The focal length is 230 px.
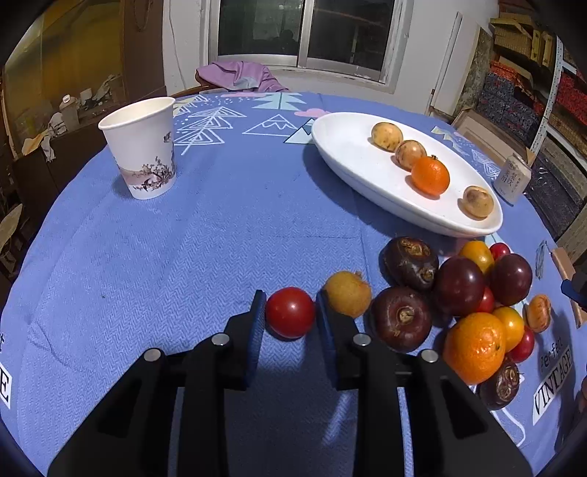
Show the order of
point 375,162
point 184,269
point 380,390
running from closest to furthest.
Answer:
point 380,390 < point 184,269 < point 375,162

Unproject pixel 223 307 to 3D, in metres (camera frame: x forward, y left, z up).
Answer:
(0.126, 0.039, -0.039)

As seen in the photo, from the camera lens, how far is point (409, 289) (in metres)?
0.12

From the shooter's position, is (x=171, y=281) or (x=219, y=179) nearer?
(x=171, y=281)

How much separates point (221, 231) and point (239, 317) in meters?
0.09

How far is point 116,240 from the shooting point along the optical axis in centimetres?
14.4

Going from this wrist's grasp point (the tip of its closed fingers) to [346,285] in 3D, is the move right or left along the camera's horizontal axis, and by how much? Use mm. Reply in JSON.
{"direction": "right", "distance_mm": 31}

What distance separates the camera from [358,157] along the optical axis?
0.25m

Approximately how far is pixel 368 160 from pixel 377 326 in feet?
0.67

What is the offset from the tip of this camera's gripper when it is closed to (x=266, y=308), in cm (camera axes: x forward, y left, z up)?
(-1.9, 1.2, 0.1)

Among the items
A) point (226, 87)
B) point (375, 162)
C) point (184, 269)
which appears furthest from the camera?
point (226, 87)

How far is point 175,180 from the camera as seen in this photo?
201mm

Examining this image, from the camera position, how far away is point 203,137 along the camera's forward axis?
0.27 m

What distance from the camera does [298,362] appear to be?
109 mm

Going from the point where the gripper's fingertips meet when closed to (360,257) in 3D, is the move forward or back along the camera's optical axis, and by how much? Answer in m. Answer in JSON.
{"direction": "forward", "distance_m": 0.030}

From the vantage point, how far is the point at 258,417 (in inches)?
3.43

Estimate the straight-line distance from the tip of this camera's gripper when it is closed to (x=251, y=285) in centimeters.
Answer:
2.6

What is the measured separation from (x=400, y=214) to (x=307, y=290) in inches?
3.81

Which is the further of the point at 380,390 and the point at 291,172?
the point at 291,172

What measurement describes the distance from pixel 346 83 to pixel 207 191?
1314mm

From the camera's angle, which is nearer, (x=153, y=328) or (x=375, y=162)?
(x=153, y=328)

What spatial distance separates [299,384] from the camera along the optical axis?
0.332 feet

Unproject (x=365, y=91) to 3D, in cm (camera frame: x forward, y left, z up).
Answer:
(109.4, -46.1, 91.6)

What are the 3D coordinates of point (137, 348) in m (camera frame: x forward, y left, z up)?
(0.098, 0.089, -0.062)

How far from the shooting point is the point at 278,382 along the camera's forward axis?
10.1cm

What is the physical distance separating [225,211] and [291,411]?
5.93 inches
